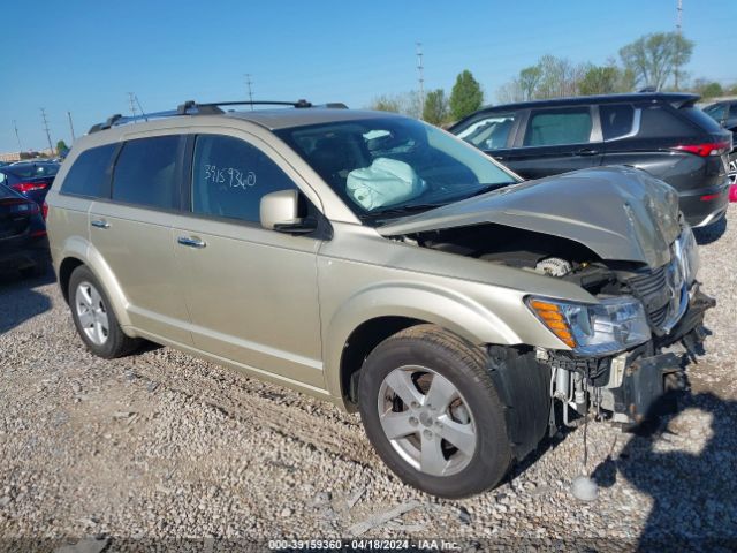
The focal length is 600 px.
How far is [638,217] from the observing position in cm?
278

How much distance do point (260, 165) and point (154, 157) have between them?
1.14 m

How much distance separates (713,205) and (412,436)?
515 centimetres

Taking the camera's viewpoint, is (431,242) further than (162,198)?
No

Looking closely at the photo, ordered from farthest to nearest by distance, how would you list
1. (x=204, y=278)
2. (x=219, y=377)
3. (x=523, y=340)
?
(x=219, y=377) > (x=204, y=278) > (x=523, y=340)

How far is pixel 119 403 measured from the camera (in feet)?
13.6

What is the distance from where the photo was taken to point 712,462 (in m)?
2.94

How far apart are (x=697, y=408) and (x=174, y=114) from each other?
153 inches

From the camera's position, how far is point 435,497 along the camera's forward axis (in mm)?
2863

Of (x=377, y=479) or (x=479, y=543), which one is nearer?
(x=479, y=543)

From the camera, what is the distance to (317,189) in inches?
124

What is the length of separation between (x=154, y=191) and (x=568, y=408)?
9.72 feet

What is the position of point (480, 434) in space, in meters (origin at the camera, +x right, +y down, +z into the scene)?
(0.49, 0.68, 2.61)

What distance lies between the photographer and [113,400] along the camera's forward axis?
13.8ft

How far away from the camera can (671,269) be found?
10.1 ft

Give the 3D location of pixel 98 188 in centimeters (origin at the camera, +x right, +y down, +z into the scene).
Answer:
(-208, -68, 464)

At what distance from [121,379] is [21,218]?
4.63 metres

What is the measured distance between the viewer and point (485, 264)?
2.60 meters

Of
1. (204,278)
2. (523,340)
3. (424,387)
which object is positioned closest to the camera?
(523,340)

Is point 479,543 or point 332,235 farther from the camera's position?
point 332,235

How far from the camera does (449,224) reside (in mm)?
2668

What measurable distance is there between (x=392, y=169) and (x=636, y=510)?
214cm

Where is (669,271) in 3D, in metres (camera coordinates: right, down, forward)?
(1.52, -0.03, 3.05)
